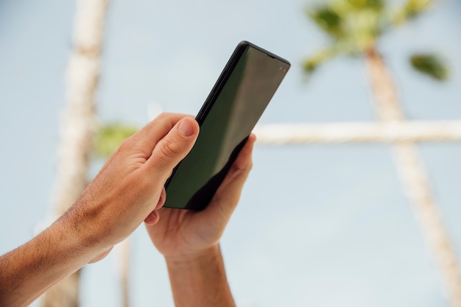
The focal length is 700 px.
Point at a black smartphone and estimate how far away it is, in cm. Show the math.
Pixel: (225, 124)
Endpoints: (180, 207), (265, 50)
Apparent span = sqrt((265 - 180)^2 + (207 - 50)^2) = 179 px
Physical span ≈ 15.2 cm
Distance from the camera = focal length * physical span / apparent span = 700 * 15.2 / 179 = 59.4 cm
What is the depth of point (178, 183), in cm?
58.9
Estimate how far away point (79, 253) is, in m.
0.48
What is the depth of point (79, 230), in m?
0.48
